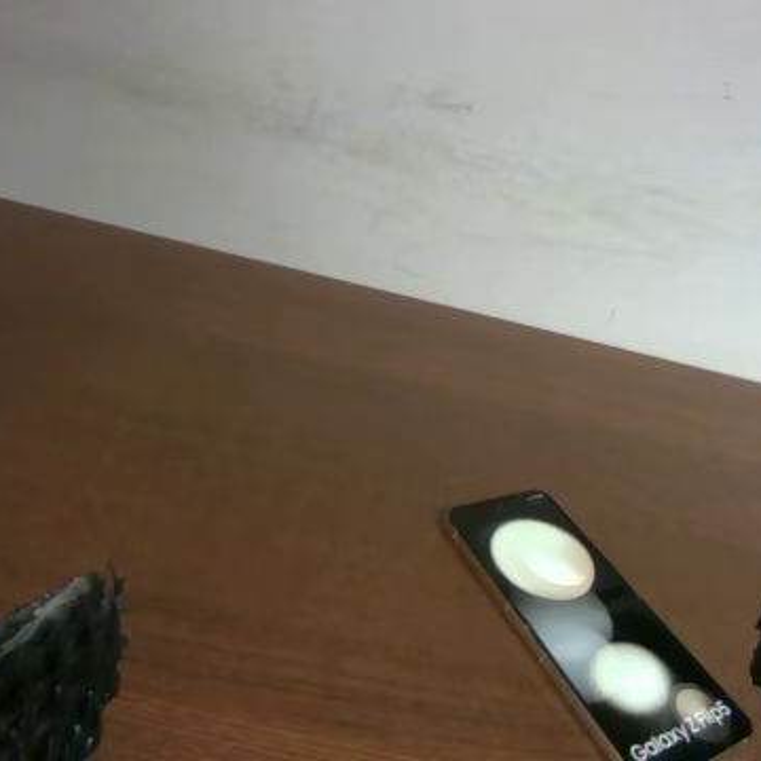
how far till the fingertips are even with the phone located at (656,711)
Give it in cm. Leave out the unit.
13

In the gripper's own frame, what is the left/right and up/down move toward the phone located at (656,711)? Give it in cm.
right: 9, down: 19

